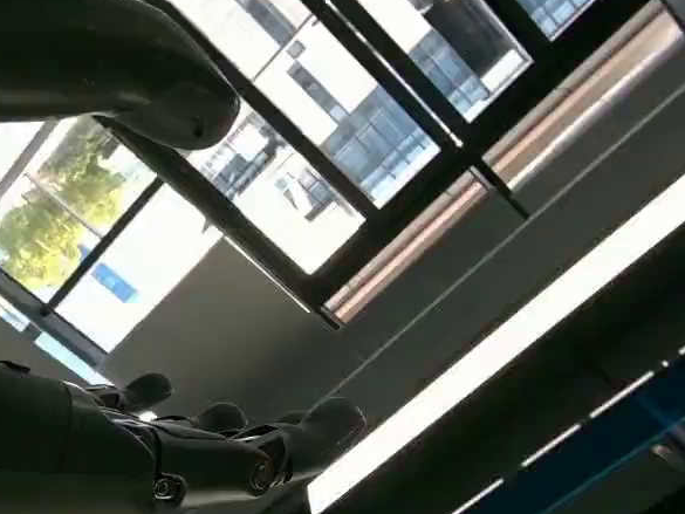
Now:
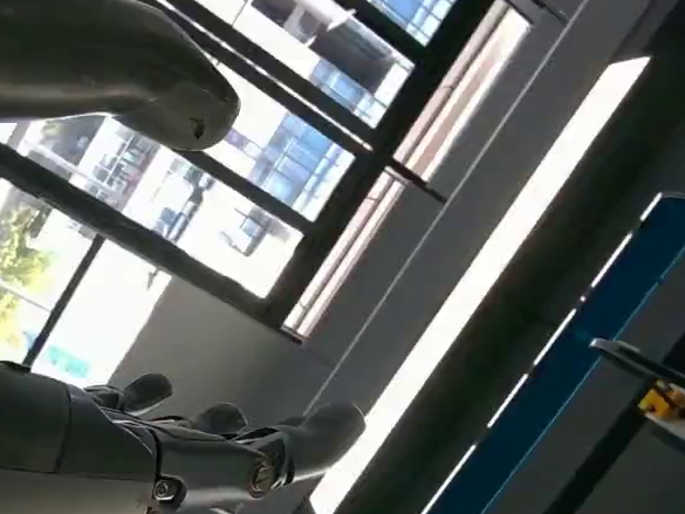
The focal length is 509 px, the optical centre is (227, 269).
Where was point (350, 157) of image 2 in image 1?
[435, 147]
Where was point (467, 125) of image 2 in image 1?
[576, 137]
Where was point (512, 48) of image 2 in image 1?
[653, 57]
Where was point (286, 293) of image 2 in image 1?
[336, 273]
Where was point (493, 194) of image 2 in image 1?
[584, 218]
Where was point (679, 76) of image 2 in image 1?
out of view
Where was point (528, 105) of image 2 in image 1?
[655, 127]
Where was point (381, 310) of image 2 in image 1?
[428, 314]
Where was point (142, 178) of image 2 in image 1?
hidden
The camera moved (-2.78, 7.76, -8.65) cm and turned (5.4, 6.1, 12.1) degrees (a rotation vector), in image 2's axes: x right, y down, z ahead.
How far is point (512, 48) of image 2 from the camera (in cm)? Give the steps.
Match in image 1: (653, 57)
Lens distortion: small
Corrected for the turn = (653, 57) rotated by (-5.4, -6.1, -12.1) degrees = (513, 55)
Shift in y = 55 − 48 = 7 px, too small to triangulate
Depth ≈ 334.6 cm
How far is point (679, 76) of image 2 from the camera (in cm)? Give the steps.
Match in image 1: out of view, so can't triangulate
Depth ≈ 266.8 cm
